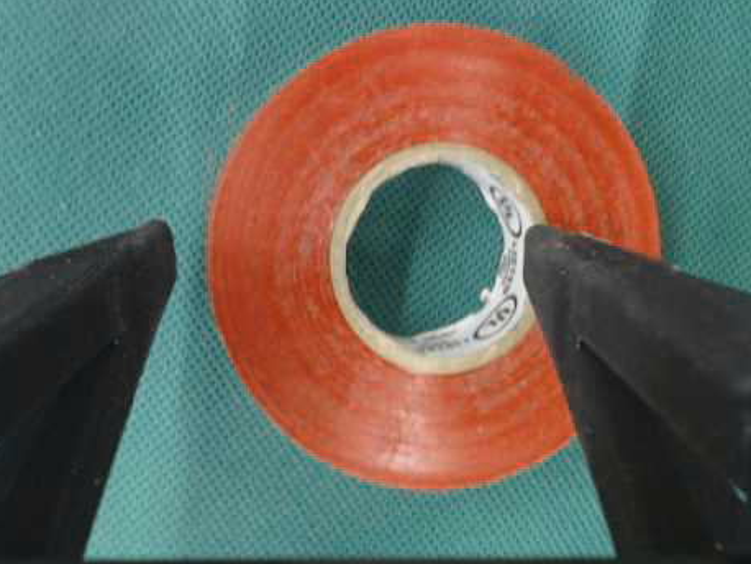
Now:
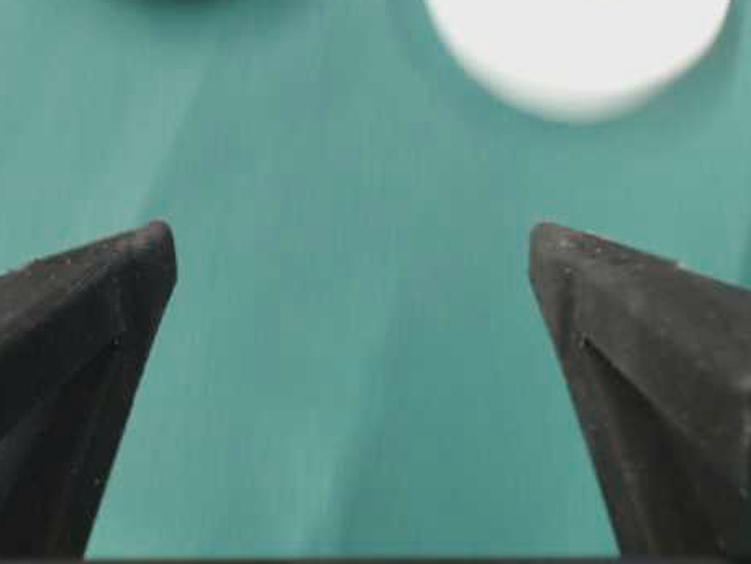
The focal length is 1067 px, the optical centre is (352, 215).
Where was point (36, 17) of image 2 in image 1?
out of view
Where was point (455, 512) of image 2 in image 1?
out of view
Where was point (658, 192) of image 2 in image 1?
out of view
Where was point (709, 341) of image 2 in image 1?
on the gripper
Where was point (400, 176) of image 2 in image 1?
out of view
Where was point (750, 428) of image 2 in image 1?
on the gripper
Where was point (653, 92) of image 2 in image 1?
out of view
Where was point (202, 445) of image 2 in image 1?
out of view
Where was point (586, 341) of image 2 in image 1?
on the gripper
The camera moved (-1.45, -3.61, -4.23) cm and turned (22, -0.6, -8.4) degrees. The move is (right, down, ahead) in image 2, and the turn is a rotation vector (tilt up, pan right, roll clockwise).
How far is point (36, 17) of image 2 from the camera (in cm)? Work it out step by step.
Match in image 1: out of view, so can't triangulate
Depth ≈ 24.8 cm
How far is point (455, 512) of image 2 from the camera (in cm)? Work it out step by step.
Match in image 1: out of view, so can't triangulate
Depth ≈ 23.1 cm
